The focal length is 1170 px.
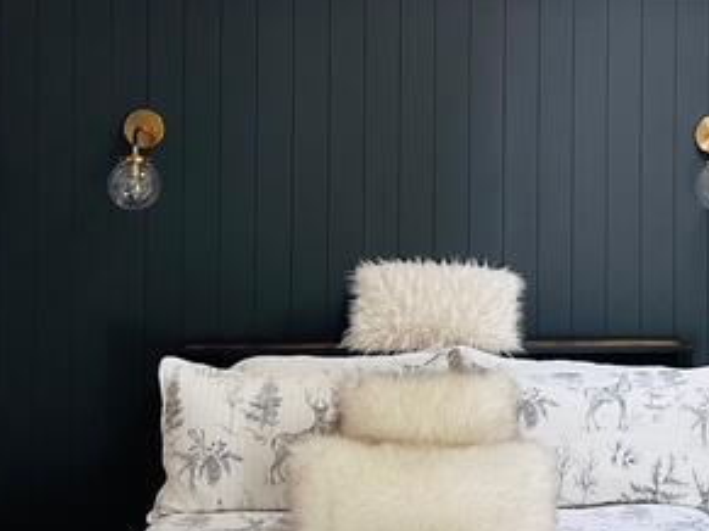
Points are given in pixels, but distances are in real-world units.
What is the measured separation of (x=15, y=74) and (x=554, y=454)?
189cm

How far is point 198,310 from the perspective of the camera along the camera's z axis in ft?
11.5

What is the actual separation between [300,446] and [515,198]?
109 cm

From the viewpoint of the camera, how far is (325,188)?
136 inches

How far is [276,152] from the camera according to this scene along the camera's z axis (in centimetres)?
346

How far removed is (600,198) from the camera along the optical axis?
3.40 metres

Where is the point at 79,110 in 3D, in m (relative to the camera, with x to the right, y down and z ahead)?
(-0.79, -0.45, 3.48)

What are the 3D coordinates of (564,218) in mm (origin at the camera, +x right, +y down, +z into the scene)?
(620, -139, 3420)

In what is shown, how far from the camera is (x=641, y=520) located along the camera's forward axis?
111 inches

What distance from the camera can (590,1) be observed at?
3.36m

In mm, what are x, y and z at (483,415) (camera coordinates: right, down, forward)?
(302, 346, 2735)

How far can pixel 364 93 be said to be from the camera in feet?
11.3

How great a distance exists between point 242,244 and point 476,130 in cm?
76

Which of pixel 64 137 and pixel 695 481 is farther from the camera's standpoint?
pixel 64 137

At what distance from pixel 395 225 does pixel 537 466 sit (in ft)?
3.42

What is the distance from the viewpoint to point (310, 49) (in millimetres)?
3432

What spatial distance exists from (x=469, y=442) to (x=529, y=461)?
0.52ft

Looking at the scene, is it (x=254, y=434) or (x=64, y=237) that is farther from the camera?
(x=64, y=237)

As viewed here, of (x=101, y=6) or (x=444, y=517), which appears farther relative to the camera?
(x=101, y=6)

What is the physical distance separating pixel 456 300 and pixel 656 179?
28.1 inches

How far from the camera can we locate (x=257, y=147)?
11.4 feet
